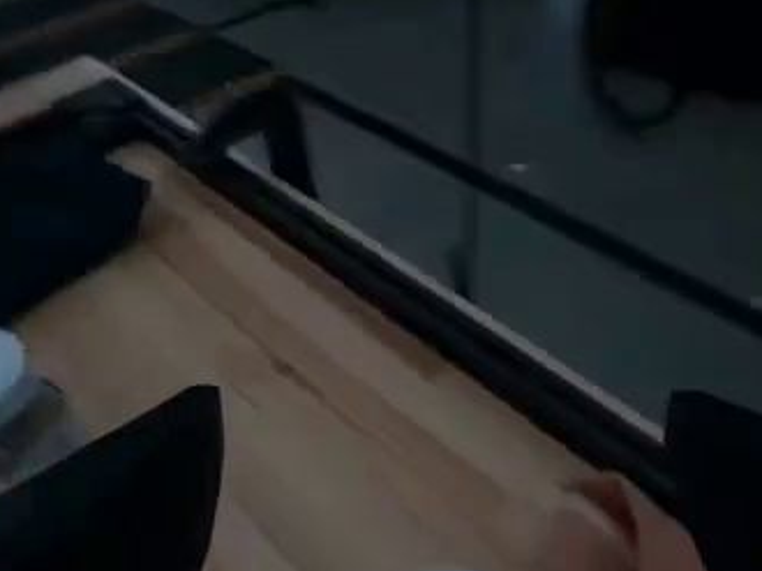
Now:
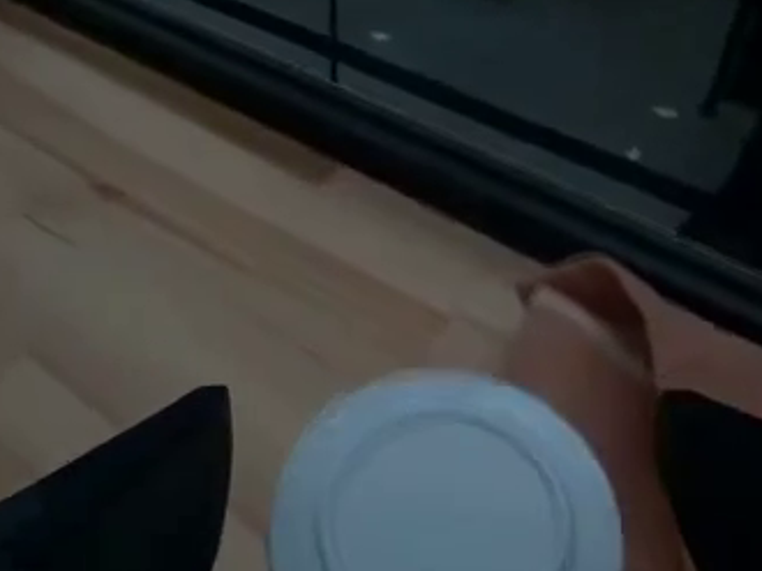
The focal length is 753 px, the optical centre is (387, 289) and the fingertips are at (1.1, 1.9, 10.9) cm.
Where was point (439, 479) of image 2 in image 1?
out of view
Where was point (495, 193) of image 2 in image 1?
[559, 405]
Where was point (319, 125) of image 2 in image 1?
[435, 334]
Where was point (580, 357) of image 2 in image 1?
[588, 548]
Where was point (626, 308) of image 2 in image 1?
[628, 517]
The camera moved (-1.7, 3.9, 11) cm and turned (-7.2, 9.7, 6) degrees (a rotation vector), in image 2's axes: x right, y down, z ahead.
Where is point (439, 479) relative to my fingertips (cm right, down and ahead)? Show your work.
Match in image 1: out of view, so can't triangulate
Estimated depth ≈ 9.7 cm
Right of the camera = (x − centre x) × depth ÷ focal length = (439 − 387) × 9.7 ÷ 753 = 0.7 cm
Down from the camera = (y − centre y) × depth ÷ focal length = (479 − 289) × 9.7 ÷ 753 = 2.4 cm
Offset = (right, down, depth) − fingertips = (0.7, 2.4, 9.7) − (1.1, 1.9, 10.9) = (-0.4, 0.5, -1.2) cm
Between the fingers? yes
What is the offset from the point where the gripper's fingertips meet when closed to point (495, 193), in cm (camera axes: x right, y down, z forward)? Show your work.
Match in image 1: (559, 405)
Lens distortion: small
Corrected for the turn = (559, 405) rotated by (7.2, -9.7, -6) degrees = (434, 296)
Shift in y = 296 − 193 = 103 px
Pixels from centre = 296 − 289 = 7 px
Depth = (focal length × move down − pixels from centre × move ahead) ÷ shift = (753 × 3.9 − 7 × 11) ÷ 103 = (2936.7 − 77) ÷ 103 = 2859.7 ÷ 103 = 27.8 cm
Right of the camera = (x − centre x) × depth ÷ focal length = (495 − 387) × 27.8 ÷ 753 = 4.0 cm
Down from the camera = (y − centre y) × depth ÷ focal length = (193 − 289) × 27.8 ÷ 753 = -3.5 cm
Offset = (right, down, depth) − fingertips = (4.0, -3.5, 27.8) − (1.1, 1.9, 10.9) = (2.9, -5.4, 16.9) cm
Between the fingers? no
